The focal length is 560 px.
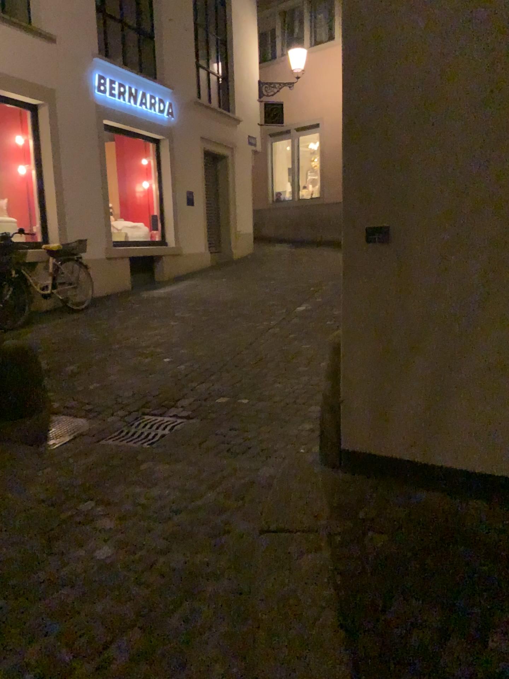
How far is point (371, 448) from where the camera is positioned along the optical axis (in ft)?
8.93

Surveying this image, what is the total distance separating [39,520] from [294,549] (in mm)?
1236

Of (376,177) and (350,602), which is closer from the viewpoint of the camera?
(350,602)

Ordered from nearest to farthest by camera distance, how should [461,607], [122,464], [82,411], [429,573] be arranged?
[461,607]
[429,573]
[122,464]
[82,411]

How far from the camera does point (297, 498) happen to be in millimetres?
2605

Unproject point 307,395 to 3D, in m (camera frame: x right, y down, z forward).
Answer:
(0.40, 0.47, 4.19)

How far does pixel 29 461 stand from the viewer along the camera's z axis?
335cm

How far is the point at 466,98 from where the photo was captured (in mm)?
2273

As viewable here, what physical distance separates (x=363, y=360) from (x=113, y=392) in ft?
8.12

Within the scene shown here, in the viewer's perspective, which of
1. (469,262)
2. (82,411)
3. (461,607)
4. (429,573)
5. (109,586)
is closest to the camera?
(461,607)

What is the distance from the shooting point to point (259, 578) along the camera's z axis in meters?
2.06

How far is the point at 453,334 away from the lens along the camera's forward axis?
2.44 metres

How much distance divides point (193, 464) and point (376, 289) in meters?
1.41

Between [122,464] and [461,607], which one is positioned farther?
[122,464]

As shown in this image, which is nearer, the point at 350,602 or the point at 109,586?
the point at 350,602

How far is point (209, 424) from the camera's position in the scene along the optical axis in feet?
12.3

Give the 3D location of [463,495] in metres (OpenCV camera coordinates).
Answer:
(0.93, 0.72, 2.49)

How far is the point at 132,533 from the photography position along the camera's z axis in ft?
8.09

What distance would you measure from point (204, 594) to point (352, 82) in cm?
218

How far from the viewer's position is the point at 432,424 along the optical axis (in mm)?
2555

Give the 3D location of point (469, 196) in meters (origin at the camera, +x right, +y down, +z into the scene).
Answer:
(0.89, -0.56, 2.32)

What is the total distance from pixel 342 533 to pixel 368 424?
607 mm

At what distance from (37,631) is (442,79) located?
2.57 m
